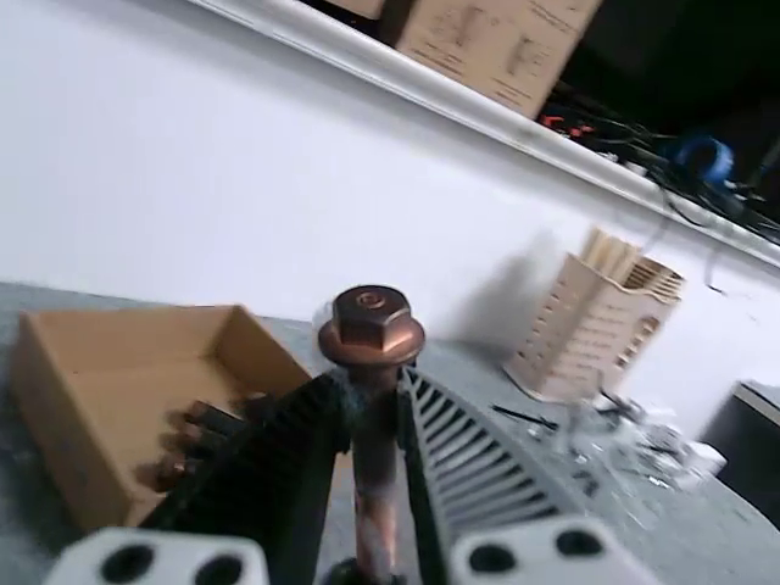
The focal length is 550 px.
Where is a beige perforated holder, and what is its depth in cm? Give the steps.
Pixel: (594, 323)
Endpoints: (552, 400), (637, 254)
Size in pixels = sqrt((637 - 552)**2 + (400 - 254)**2) = 169 px
Actual size ~ 18.8 cm
Distance = focal length * actual size / size in pixels = 550 * 18.8 / 169 = 61.2 cm
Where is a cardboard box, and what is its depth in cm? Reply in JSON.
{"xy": [101, 378], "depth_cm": 36.1}
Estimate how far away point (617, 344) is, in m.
0.618
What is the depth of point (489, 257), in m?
0.633
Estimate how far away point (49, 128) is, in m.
0.383
